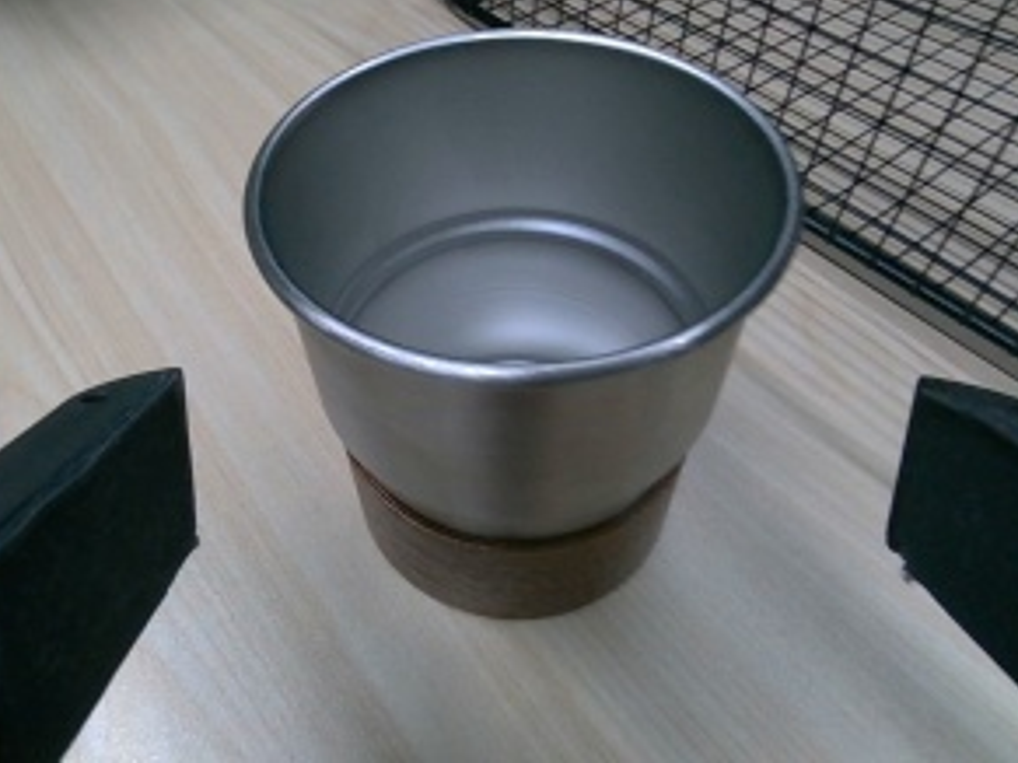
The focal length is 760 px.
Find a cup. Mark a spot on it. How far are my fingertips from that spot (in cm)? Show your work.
Where the fingertips would meet: at (524, 387), depth ≈ 11.2 cm
Cup: at (522, 190), depth ≈ 15.8 cm
Forward = object depth − fingertip depth = 15.8 − 11.2 = 4.6 cm
Right of the fingertips ≈ 0.3 cm
Down from the fingertips ≈ -3.8 cm
Straight-line distance = √(forward² + right² + down²) = √(4.6² + 0.3² + (-3.8)²) = 6.0 cm
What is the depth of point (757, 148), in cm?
11.5
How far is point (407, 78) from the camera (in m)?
0.14
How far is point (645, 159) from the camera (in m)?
0.14
